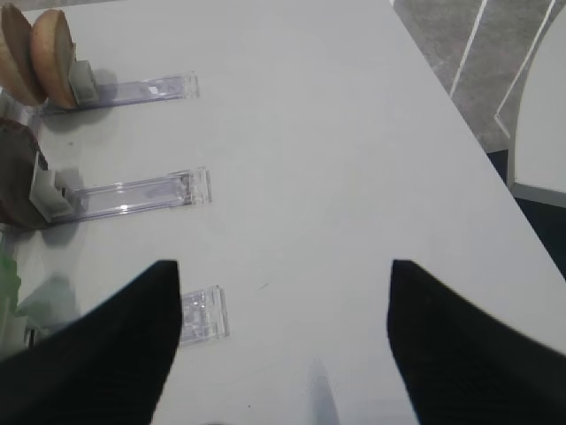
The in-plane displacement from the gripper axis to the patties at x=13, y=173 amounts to 17.5 centimetres to the left and 2.1 centimetres down.
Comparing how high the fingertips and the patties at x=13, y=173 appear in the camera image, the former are lower.
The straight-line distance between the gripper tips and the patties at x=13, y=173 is 24.2 centimetres.
